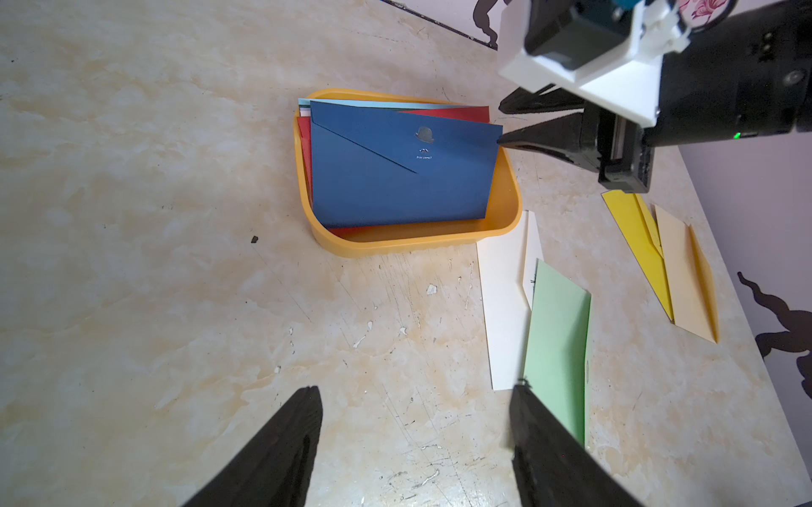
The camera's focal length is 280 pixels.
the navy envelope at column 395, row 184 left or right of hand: left
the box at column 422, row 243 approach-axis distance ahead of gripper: 17.5 cm
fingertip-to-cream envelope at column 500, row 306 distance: 28.1 cm
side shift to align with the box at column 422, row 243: right by 1.3 cm
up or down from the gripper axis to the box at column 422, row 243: down
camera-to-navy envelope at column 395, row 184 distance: 29.3 cm
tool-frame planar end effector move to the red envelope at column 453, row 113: right by 4.9 cm / up by 6.5 cm
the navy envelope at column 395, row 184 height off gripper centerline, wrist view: up by 0.6 cm
